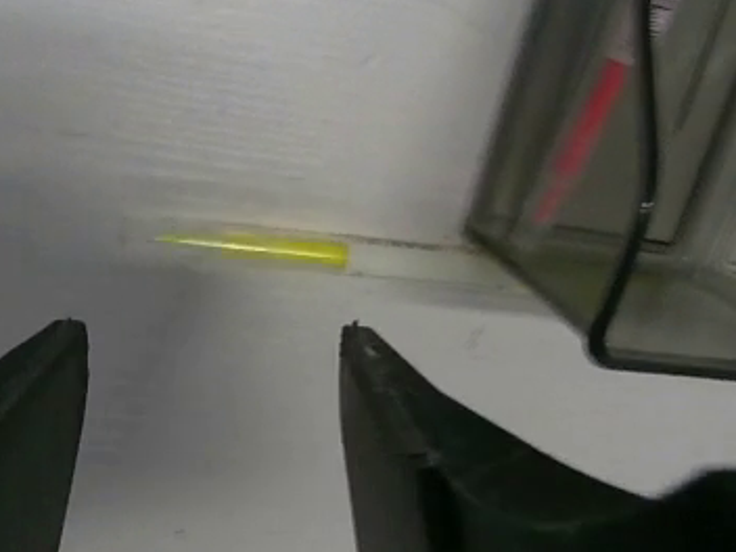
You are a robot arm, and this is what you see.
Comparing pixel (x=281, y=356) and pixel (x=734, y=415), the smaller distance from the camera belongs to pixel (x=281, y=356).
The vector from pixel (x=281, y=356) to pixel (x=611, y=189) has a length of 3.9 inches.
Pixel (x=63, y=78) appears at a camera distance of 6.8 inches.
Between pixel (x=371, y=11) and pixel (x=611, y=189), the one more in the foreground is pixel (x=371, y=11).
